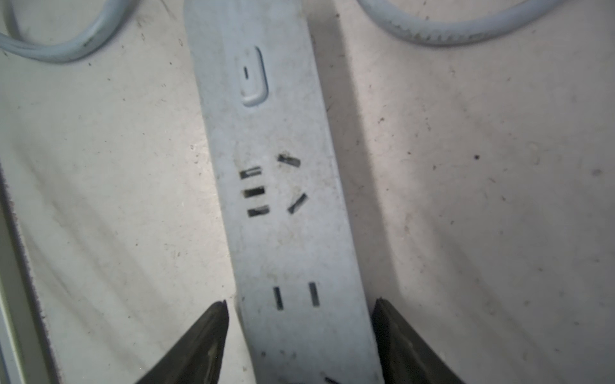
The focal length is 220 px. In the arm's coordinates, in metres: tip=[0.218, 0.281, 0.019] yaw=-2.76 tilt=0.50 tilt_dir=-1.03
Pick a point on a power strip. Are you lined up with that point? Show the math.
Power strip: at (306, 324)
Where the gripper would land: (300, 314)
Offset right in the image ≈ 0.004 m
Offset up in the image ≈ 0.007 m (measured in the arm's xy plane; from this camera angle, the point appears below the landing spot)
Image right, in the arm's axes = (cos(yaw), sin(yaw)) = (cos(-2.76), sin(-2.76)) = (-0.928, -0.372)
Image up, in the arm's axes = (-sin(yaw), cos(yaw)) = (0.372, -0.928)
Move = offset right · image right + offset up · image up = 0.004 · (-0.928, -0.372) + 0.007 · (0.372, -0.928) = (-0.001, -0.008) m
Target = tip + move = (0.218, 0.281) + (-0.001, -0.008) = (0.217, 0.273) m
Distance to move = √((-0.001)² + (-0.008)²) = 0.008 m
Lined up (within 0.02 m)? 0.008 < 0.02, so yes
